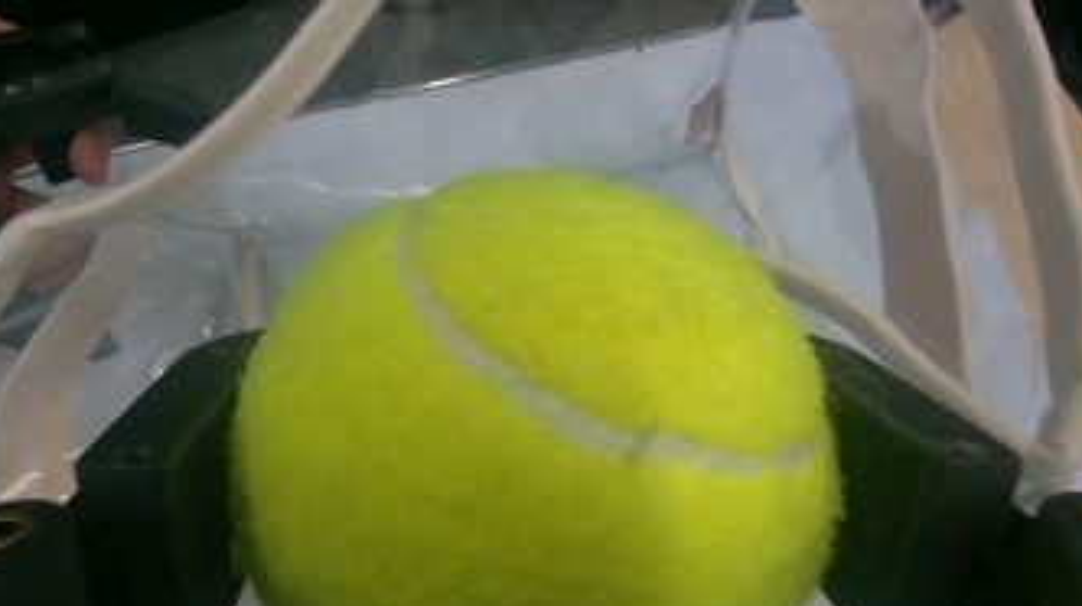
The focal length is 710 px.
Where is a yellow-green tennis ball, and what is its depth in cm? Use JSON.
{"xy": [532, 431], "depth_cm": 6.4}
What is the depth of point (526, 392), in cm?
6.4
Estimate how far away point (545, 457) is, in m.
0.063
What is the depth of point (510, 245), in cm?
7.3
